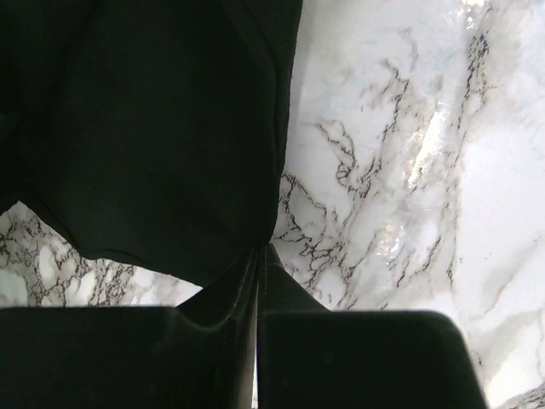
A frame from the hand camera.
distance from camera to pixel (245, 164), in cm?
Looks like 14 cm.
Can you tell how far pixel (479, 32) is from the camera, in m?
Looks like 0.11 m.
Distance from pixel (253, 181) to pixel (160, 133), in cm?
Close to 4 cm.
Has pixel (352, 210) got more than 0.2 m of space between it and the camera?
No
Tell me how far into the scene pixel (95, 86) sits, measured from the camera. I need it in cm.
13 cm, roughly.
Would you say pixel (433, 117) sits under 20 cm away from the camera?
Yes
